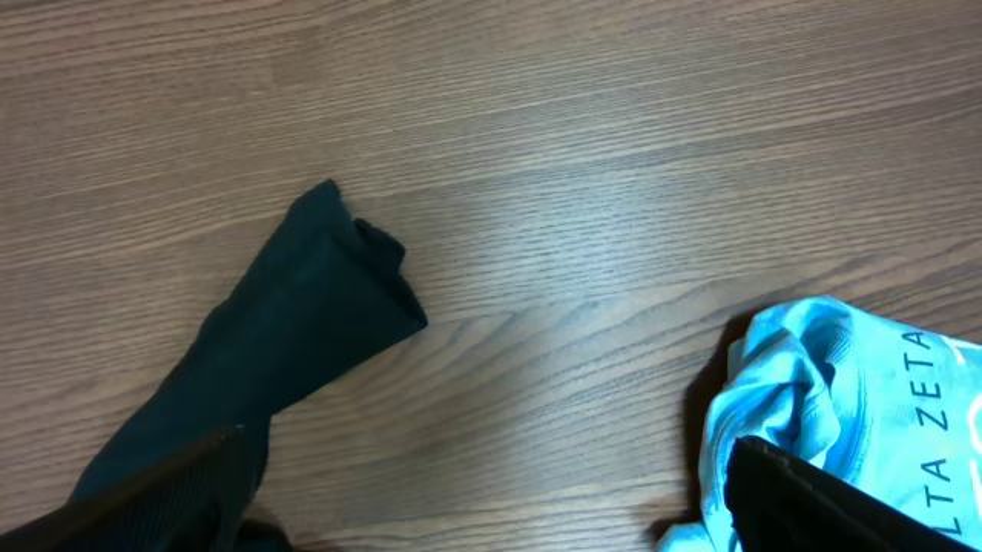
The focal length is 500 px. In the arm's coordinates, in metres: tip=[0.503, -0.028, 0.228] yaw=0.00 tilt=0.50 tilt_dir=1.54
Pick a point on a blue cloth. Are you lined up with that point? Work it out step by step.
Blue cloth: at (853, 388)
Going straight down, the gripper lands at: (485, 344)
Offset right in the picture: about 0.215 m
Offset up in the picture: about -0.020 m
Picture right, in the arm's axes = (cos(yaw), sin(yaw)) = (cos(0.00), sin(0.00)) = (1.000, 0.000)
Picture up, in the arm's axes = (-sin(yaw), cos(yaw)) = (0.000, 1.000)
Move = offset right * picture right + offset up * picture up = 0.215 * (1.000, 0.000) + (-0.020) * (0.000, 1.000) = (0.215, -0.020) m
Target = tip + move = (0.503, -0.028) + (0.215, -0.020) = (0.718, -0.048) m
Length of the move = sqrt(0.215^2 + (-0.020)^2) = 0.216 m
Lined up (within 0.02 m)? 0.216 >= 0.02, so no
